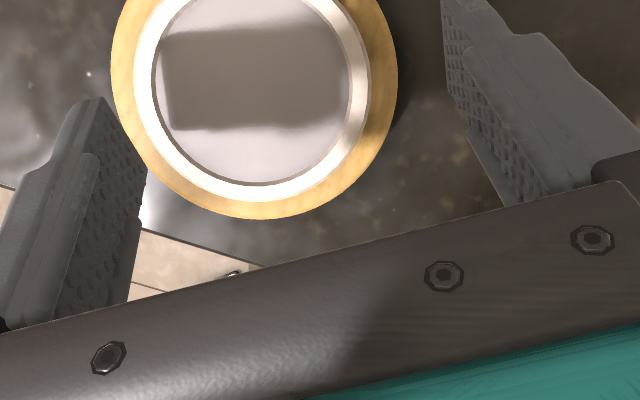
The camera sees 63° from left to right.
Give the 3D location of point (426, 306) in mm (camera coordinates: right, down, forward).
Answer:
(12, 12, 60)

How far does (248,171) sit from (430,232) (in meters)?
0.126

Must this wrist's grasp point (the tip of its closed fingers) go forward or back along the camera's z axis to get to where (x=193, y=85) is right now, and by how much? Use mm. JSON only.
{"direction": "forward", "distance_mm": 26}

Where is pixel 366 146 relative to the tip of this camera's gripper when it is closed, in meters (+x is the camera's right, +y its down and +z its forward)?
(0.028, 0.012, 0.036)

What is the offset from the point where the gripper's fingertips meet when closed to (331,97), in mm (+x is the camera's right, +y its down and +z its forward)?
(15, -4, 28)

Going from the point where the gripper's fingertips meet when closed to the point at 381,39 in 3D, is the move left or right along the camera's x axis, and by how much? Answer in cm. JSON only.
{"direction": "right", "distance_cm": 3.2}

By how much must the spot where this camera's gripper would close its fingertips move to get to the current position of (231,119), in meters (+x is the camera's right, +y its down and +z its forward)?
(-0.020, 0.004, 0.030)

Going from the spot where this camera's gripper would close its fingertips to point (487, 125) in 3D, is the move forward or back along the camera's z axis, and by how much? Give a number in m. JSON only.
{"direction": "back", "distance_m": 0.027}

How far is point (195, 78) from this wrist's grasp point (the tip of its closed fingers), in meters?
0.041

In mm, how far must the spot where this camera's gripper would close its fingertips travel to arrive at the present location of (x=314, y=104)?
30

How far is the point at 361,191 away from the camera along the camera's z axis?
0.716ft

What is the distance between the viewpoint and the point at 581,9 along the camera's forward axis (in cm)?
19.5

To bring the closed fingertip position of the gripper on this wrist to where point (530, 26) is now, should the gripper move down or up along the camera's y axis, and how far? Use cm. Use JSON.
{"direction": "up", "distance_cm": 3.4}

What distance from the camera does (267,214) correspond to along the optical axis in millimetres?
194

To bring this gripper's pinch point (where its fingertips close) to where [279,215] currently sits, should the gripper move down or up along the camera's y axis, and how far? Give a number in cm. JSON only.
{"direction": "down", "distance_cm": 3.7}

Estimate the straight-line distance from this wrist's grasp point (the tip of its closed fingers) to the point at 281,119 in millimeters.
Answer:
30

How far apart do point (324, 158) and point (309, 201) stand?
1.9 centimetres

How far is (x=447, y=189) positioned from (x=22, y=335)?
0.577ft

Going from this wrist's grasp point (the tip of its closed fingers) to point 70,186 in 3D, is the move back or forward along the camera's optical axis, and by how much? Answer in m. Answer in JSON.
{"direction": "back", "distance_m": 0.035}

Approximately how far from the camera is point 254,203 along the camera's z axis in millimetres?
193
